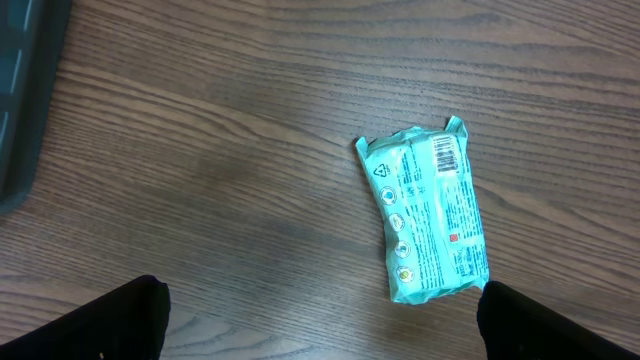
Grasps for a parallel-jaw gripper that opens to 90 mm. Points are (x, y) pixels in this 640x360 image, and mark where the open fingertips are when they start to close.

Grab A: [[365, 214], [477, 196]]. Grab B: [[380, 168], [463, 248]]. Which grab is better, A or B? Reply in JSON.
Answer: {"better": "A", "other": "too_narrow"}

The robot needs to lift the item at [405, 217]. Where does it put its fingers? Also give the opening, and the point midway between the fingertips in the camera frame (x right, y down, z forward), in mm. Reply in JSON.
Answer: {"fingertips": [[365, 222], [482, 201]], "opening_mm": 90, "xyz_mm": [77, 23, 243]}

